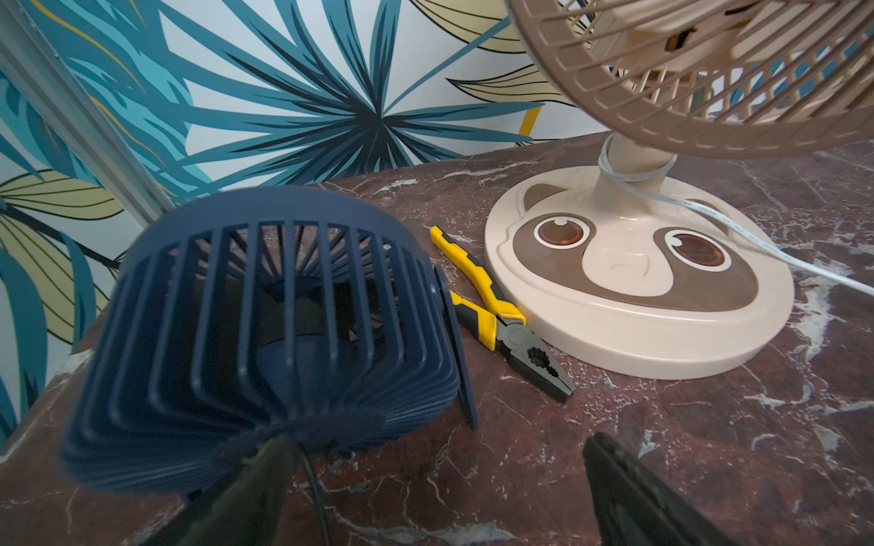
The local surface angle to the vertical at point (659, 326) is 76°.
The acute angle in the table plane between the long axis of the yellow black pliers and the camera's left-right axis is 63°.
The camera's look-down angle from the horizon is 45°.
